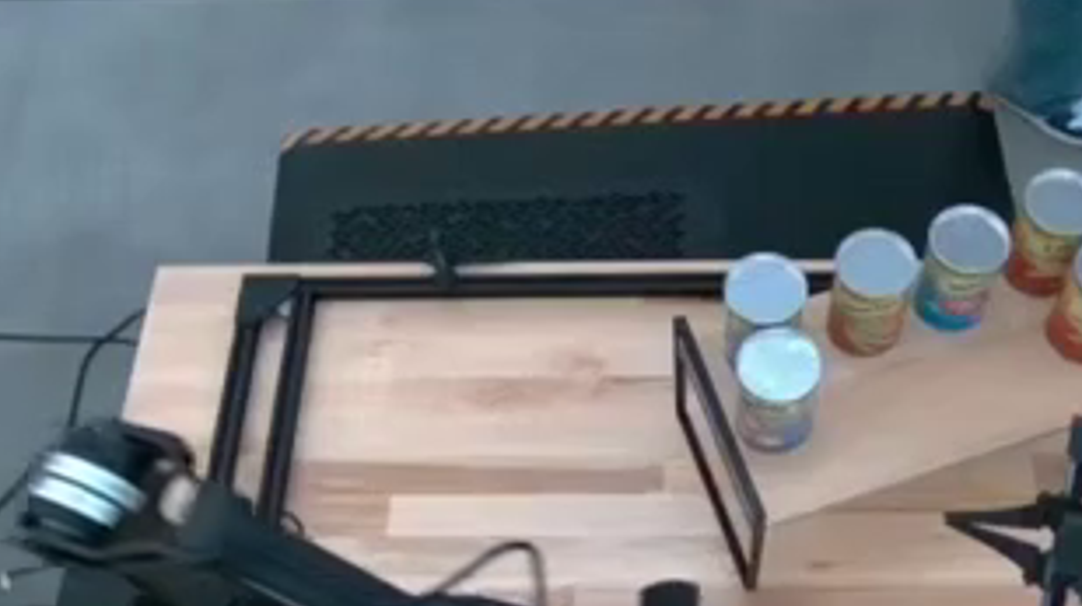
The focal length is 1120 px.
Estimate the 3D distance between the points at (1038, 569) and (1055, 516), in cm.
4.0
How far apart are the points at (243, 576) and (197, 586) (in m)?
0.25
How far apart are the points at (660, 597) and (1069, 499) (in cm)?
30.8
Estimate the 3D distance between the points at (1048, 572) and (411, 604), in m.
0.45
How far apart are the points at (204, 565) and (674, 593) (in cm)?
33.1
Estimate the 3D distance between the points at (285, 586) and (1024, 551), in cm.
49.8
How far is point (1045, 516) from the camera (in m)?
0.79
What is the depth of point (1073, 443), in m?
0.78
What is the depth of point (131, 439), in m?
0.69
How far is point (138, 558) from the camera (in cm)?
66.4
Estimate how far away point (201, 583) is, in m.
0.89
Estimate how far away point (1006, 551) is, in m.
0.81
